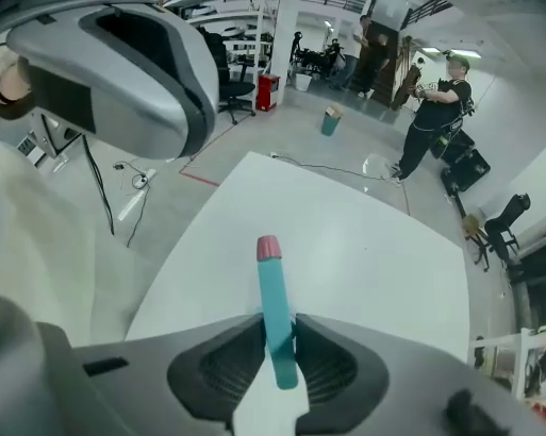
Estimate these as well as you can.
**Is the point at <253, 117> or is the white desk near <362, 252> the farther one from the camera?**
The point at <253, 117>

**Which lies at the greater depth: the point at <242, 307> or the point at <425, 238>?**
The point at <425, 238>

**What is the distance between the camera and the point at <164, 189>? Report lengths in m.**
1.36 m

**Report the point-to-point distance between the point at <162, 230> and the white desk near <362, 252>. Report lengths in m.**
1.36 m

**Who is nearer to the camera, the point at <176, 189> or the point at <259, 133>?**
The point at <176, 189>

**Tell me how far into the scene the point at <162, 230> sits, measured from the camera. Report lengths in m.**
1.14 m

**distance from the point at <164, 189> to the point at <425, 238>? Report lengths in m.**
1.81 m

